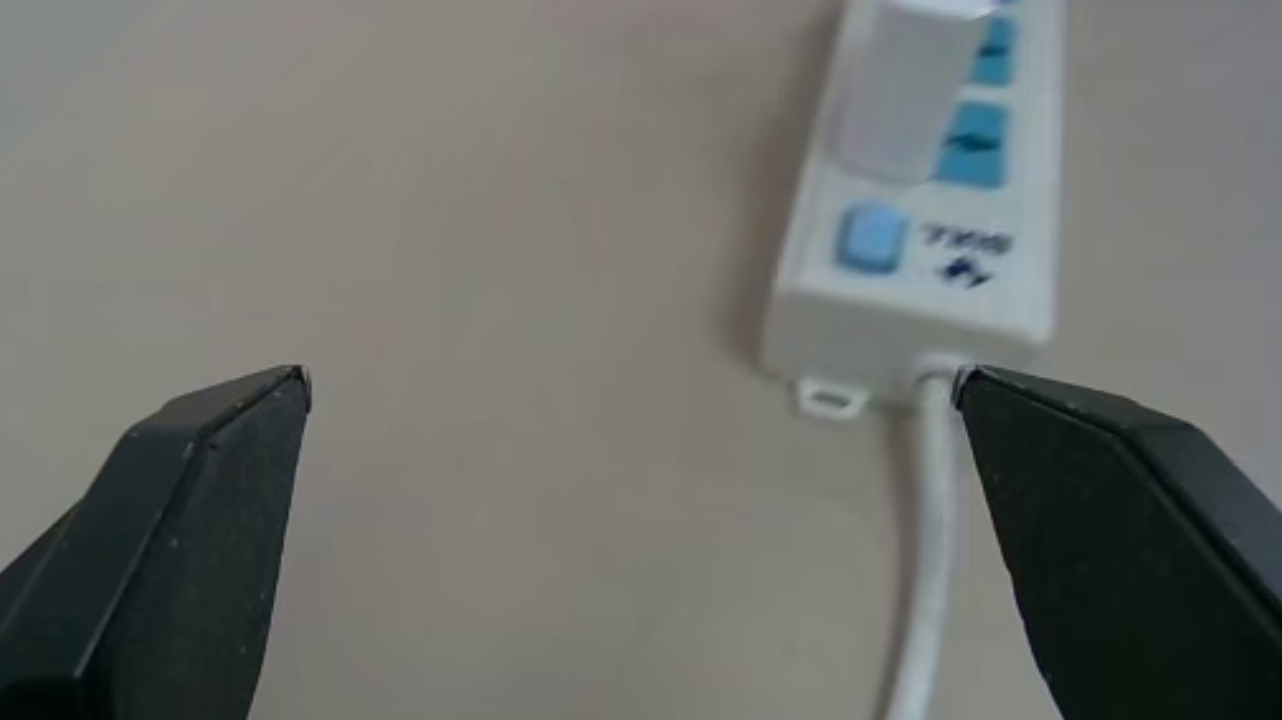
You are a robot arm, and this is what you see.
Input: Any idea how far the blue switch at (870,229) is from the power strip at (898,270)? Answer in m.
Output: 0.011 metres.
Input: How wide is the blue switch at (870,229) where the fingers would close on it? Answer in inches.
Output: 0.5 inches.
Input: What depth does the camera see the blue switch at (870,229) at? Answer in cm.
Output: 21.9 centimetres.
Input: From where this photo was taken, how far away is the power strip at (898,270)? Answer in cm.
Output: 21.4 centimetres.
